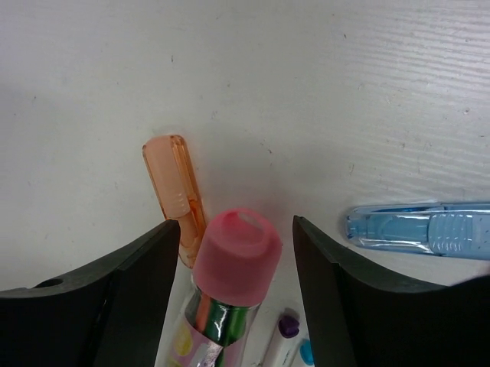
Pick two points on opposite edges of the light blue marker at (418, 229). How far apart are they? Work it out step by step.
Real span ≈ 2.4 cm
Endpoints: (418, 202), (418, 253)
Span in the image = 253 - 202 = 51 px
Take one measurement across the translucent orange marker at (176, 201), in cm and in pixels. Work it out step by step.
Real span ≈ 2.5 cm
Endpoints: (160, 207), (199, 193)
Span in the image = sqrt((199 - 160)^2 + (207 - 193)^2) = 41 px
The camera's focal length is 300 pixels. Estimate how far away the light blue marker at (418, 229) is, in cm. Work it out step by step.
Depth = focal length * real span / span in the image = 300 * 2.4 / 51 = 14.1 cm
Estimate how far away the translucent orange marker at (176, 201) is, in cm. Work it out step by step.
Depth = focal length * real span / span in the image = 300 * 2.5 / 41 = 18.3 cm
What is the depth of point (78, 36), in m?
0.196
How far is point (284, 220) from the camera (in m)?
0.172
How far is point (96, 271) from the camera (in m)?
0.084
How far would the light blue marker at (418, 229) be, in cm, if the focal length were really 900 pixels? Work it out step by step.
Depth = focal length * real span / span in the image = 900 * 2.4 / 51 = 42.4 cm
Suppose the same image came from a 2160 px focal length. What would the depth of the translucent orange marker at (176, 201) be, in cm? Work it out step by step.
Depth = focal length * real span / span in the image = 2160 * 2.5 / 41 = 131.7 cm
